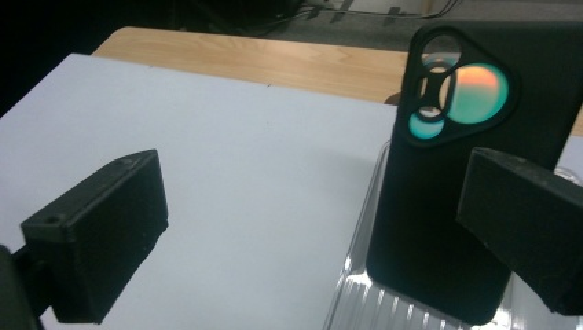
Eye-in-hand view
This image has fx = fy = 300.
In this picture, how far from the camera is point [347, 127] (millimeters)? Roughly 291 millimeters from the viewpoint.
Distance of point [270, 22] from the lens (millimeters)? It's 1560 millimeters away.
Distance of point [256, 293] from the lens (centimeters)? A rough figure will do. 23 centimeters, roughly.
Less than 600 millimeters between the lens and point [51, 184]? Yep.
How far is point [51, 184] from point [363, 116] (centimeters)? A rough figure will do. Just about 37 centimeters.
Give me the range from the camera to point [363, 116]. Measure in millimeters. Estimated at 294 millimeters.
